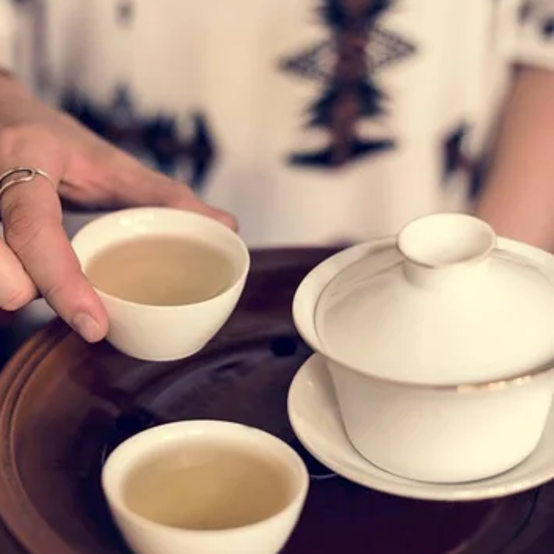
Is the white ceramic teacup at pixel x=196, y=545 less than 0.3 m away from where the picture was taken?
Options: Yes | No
No
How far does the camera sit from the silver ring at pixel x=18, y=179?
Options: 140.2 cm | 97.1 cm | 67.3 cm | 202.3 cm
67.3 cm
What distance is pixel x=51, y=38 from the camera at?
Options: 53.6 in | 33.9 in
33.9 in
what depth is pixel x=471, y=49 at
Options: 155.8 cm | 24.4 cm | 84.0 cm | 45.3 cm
84.0 cm
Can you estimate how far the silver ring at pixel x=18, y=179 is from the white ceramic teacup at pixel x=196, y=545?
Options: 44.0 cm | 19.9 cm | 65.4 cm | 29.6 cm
19.9 cm
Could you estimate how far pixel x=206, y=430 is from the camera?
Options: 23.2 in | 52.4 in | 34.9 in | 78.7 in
23.2 in
